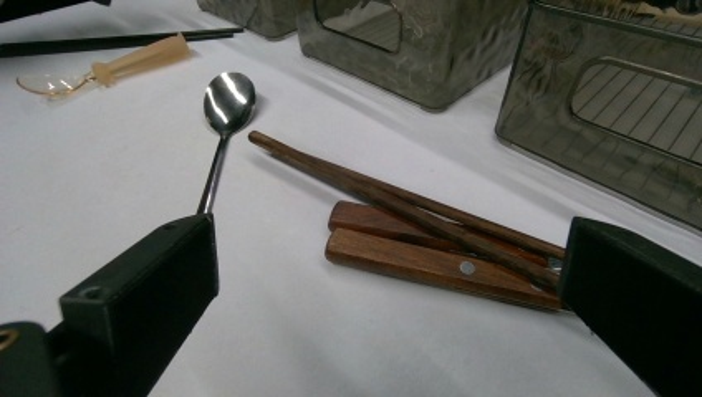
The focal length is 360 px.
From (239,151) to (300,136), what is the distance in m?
0.040

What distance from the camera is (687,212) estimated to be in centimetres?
16.1

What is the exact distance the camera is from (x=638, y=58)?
0.474ft

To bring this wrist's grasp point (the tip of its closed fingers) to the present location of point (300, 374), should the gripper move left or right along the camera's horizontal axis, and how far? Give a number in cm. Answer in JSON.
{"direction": "left", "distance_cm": 2.7}

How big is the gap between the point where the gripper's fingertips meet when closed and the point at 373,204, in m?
0.075

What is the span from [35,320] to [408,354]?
159 millimetres

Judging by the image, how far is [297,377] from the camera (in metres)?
0.132

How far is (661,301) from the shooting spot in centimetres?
6.5

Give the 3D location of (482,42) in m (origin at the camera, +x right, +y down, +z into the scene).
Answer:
(0.085, -0.100, 0.230)

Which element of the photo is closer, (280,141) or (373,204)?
(373,204)

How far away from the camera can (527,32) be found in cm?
17.0

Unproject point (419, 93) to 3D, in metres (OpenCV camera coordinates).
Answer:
(0.045, -0.069, 0.237)

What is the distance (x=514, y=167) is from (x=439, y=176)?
0.042 metres

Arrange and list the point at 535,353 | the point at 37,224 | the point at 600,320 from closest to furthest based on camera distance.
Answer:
the point at 600,320, the point at 535,353, the point at 37,224

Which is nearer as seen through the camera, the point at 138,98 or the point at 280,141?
the point at 280,141

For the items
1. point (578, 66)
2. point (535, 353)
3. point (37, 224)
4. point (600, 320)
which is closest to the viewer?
point (600, 320)

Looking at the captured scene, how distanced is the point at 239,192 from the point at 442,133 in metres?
0.127

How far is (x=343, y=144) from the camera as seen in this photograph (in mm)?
223

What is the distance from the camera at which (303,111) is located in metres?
0.251

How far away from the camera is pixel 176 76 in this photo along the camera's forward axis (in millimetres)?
303

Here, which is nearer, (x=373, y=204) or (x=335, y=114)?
(x=373, y=204)

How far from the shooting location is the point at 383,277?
0.521ft

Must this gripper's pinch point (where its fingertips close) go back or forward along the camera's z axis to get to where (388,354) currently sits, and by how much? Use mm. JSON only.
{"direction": "forward", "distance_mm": 23}

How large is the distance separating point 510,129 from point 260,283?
15.9 cm

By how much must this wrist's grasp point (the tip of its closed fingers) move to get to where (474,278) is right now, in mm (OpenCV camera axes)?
(41, 26, 33)

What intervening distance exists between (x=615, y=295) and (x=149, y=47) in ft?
1.196

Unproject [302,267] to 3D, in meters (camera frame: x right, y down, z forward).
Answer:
(-0.022, 0.031, 0.165)
